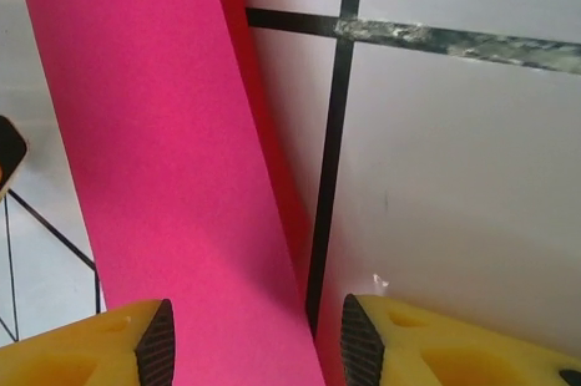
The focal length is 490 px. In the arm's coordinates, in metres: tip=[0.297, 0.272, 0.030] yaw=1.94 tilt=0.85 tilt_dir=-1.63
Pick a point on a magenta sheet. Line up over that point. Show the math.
Magenta sheet: at (180, 208)
Where the gripper would land: (297, 304)
Gap right in the image: about -0.035 m
Gap up in the image: about 0.014 m
Image right, in the arm's axes = (cos(yaw), sin(yaw)) = (cos(1.94), sin(1.94)) = (-0.361, 0.933)
Image up, in the arm's axes = (-sin(yaw), cos(yaw)) = (-0.933, -0.361)
Move = gap right * image right + gap up * image up = -0.035 * (-0.361, 0.933) + 0.014 * (-0.933, -0.361) = (0.000, -0.038) m
Target = tip + move = (0.297, 0.272) + (0.000, -0.038) = (0.297, 0.234) m
Distance to move = sqrt(0.000^2 + (-0.038)^2) = 0.038 m
Lined up already (within 0.02 m)? 0.038 >= 0.02, so no
